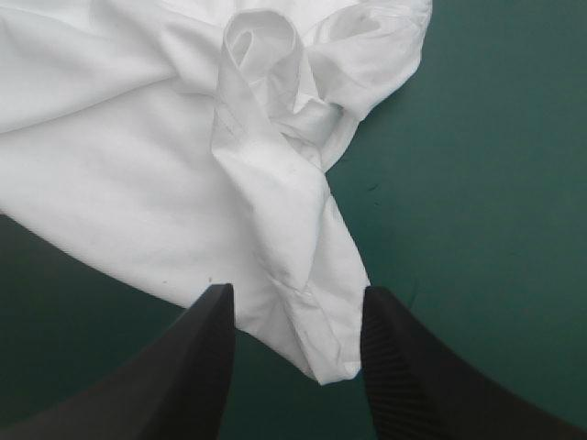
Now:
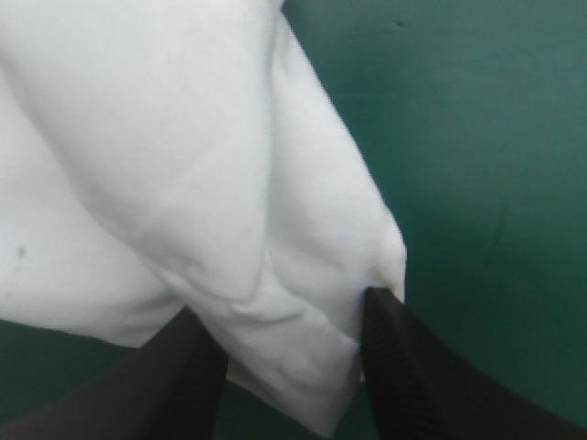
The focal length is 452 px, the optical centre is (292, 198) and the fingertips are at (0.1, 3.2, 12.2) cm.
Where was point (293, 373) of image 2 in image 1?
[310, 337]
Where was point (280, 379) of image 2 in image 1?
[305, 337]
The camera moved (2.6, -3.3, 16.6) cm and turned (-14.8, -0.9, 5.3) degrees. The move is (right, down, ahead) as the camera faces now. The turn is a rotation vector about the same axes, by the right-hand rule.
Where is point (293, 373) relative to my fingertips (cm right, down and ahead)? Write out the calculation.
Match in image 1: (310, 337)
Lens distortion: small
Corrected for the turn = (310, 337) rotated by (14.8, 0.9, -5.3) degrees = (323, 214)
Shift in y = 214 - 373 = -159 px
Pixels from centre = 214 - 198 = 16 px
Depth = (focal length · move down - pixels from centre · move ahead) / shift = (452 · (-3.3) - 16 · 16.6) / (-159) = (-1491.6 - 265.6) / (-159) = -1757.2 / (-159) = 11.1 cm
Right of the camera = (x - centre x) · depth / focal length = (293 - 292) · 11.1 / 452 = 0.0 cm
Down from the camera = (y - centre y) · depth / focal length = (373 - 198) · 11.1 / 452 = 4.3 cm
Offset = (right, down, depth) - fingertips = (0.0, 4.3, 11.1) - (0.1, 3.2, 12.2) = (-0.1, 1.1, -1.1) cm
Between the fingers? yes
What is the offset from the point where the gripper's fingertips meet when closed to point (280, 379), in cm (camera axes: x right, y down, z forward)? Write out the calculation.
Match in image 1: (305, 337)
Lens distortion: small
Corrected for the turn = (305, 337) rotated by (14.8, 0.9, -5.3) degrees = (318, 214)
Shift in y = 214 - 379 = -165 px
Pixels from centre = 214 - 198 = 16 px
Depth = (focal length · move down - pixels from centre · move ahead) / shift = (452 · (-3.3) - 16 · 16.6) / (-165) = (-1491.6 - 265.6) / (-165) = -1757.2 / (-165) = 10.6 cm
Right of the camera = (x - centre x) · depth / focal length = (280 - 292) · 10.6 / 452 = -0.3 cm
Down from the camera = (y - centre y) · depth / focal length = (379 - 198) · 10.6 / 452 = 4.2 cm
Offset = (right, down, depth) - fingertips = (-0.3, 4.2, 10.6) - (0.1, 3.2, 12.2) = (-0.4, 1.0, -1.6) cm
Between the fingers? yes
